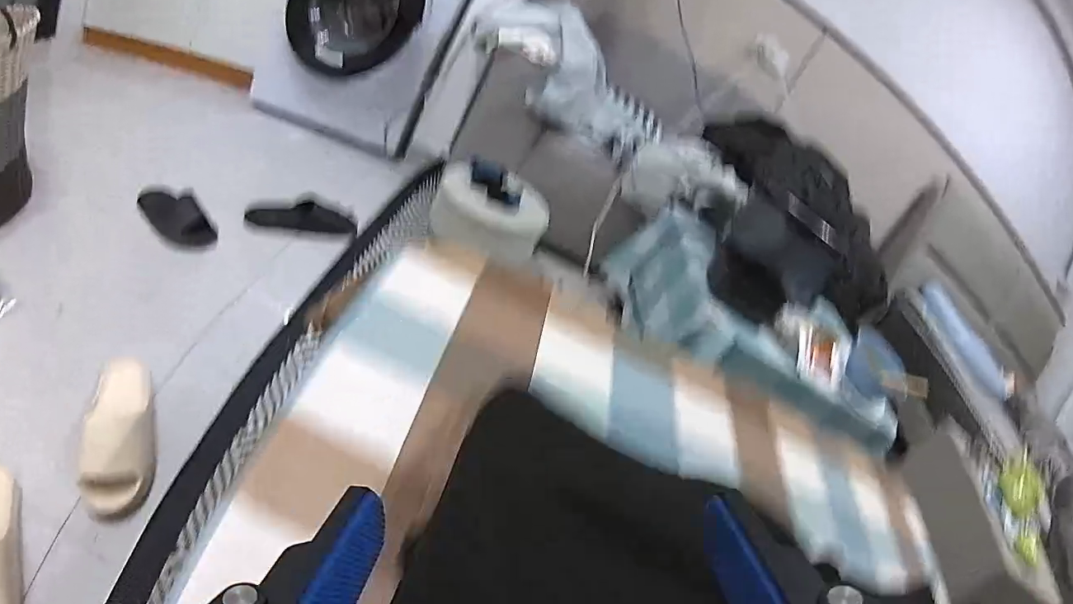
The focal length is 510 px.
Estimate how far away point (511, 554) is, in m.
0.268
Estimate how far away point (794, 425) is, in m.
0.554
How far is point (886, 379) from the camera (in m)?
0.978
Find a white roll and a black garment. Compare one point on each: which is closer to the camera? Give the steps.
White roll: pixel (488, 208), depth ≈ 119.7 cm
Black garment: pixel (559, 583), depth ≈ 26.5 cm
Comparison: 26.5 < 119.7
Closer: black garment
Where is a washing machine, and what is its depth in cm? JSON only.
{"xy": [368, 14], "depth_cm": 129.7}
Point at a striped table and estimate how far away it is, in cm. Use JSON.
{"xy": [427, 302], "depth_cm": 40.2}
